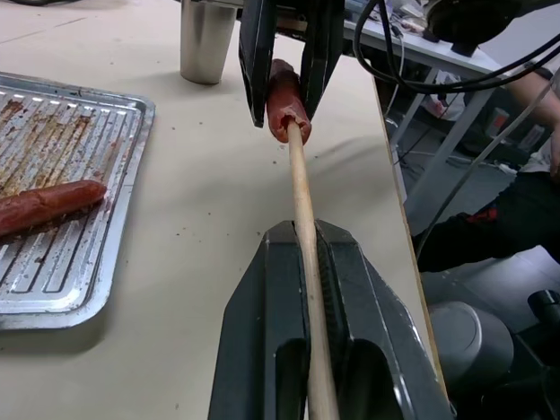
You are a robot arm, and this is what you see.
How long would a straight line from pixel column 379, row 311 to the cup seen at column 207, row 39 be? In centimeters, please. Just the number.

36.1

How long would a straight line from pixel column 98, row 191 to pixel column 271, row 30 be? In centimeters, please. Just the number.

13.7

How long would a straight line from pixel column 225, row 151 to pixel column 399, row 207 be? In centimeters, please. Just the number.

15.1

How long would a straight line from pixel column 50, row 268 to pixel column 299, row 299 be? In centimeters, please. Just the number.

15.0

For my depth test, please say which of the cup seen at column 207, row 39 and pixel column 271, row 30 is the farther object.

cup seen at column 207, row 39

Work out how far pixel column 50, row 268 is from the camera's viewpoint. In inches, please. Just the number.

6.5

